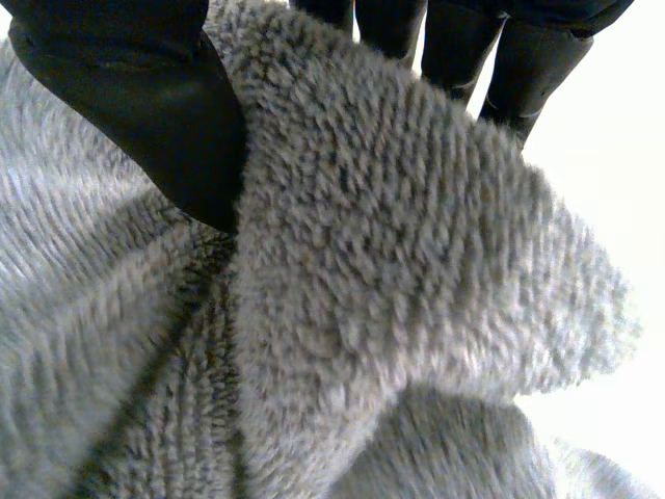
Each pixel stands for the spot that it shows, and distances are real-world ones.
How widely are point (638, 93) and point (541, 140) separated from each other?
9.9 centimetres

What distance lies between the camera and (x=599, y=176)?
44.9 cm

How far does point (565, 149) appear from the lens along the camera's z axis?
458 mm

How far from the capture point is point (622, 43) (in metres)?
0.423

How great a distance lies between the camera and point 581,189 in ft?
1.505

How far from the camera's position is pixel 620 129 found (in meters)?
0.435

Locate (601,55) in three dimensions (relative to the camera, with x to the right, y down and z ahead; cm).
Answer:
(29.0, -20.3, 43.2)

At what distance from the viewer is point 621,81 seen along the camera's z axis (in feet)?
1.406

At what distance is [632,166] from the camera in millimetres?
436

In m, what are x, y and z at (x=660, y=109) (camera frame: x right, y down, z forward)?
(0.343, -0.141, 0.420)

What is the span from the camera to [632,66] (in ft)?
1.387

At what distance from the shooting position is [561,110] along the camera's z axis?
0.454 meters

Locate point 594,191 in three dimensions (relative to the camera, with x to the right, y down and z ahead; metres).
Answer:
(0.297, -0.061, 0.454)
